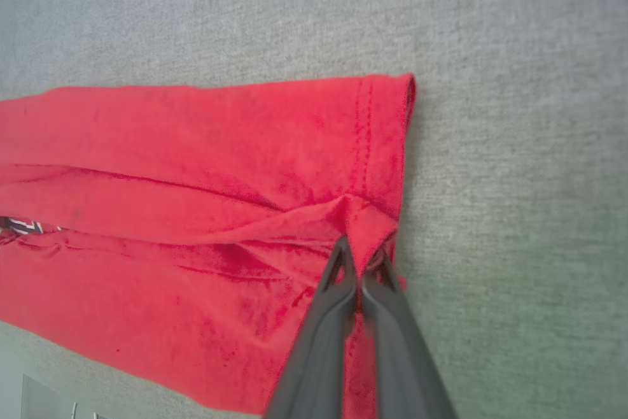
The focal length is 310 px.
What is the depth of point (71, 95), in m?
0.171
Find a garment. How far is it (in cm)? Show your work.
Pixel: (203, 190)
Edge pixels: (181, 86), (181, 393)
Size in the image = 393 - 86 = 307 px
True size ≈ 14.5 cm
Depth = focal length × true size / size in the image = 310 × 14.5 / 307 = 14.6 cm
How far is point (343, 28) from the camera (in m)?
0.115
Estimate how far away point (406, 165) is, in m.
0.106
